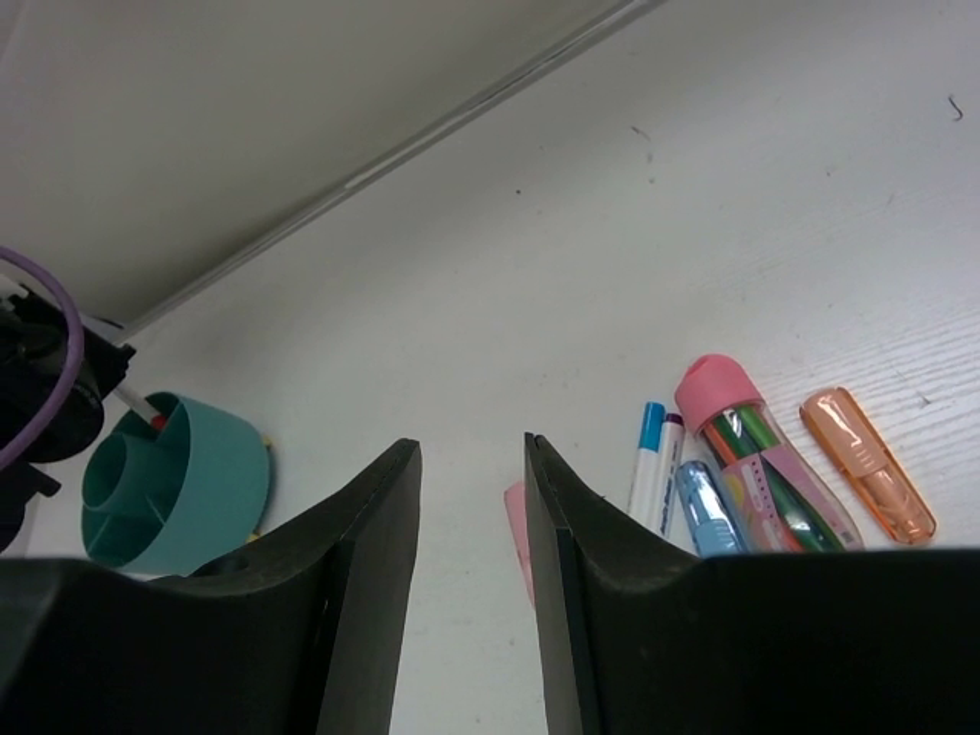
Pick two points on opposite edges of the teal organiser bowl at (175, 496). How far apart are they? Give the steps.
True size ≈ 15.0 cm
Edge pixels: (88, 465), (261, 513)
Size in the image = √((261 - 88)² + (513 - 465)²) = 180 px
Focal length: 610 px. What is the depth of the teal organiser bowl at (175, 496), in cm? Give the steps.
Depth = focal length · true size / size in the image = 610 · 15.0 / 180 = 50.8 cm
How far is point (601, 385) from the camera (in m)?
0.404
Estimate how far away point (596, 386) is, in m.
0.405
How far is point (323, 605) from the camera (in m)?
0.067
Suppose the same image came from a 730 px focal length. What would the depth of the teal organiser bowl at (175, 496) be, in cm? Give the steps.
Depth = focal length · true size / size in the image = 730 · 15.0 / 180 = 60.8 cm
